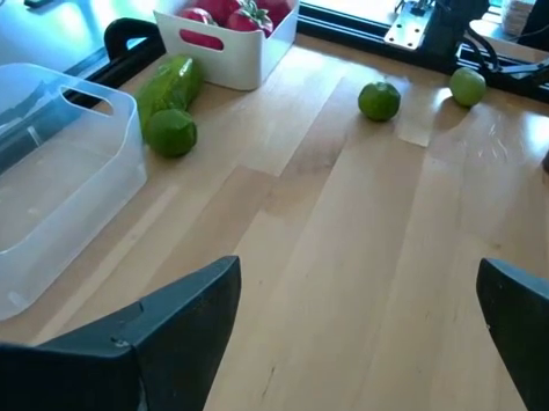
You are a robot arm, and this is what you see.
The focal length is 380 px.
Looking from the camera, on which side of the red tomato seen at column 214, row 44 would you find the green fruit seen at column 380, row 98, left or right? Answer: right
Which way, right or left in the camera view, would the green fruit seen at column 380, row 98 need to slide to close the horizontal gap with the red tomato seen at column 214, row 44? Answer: left
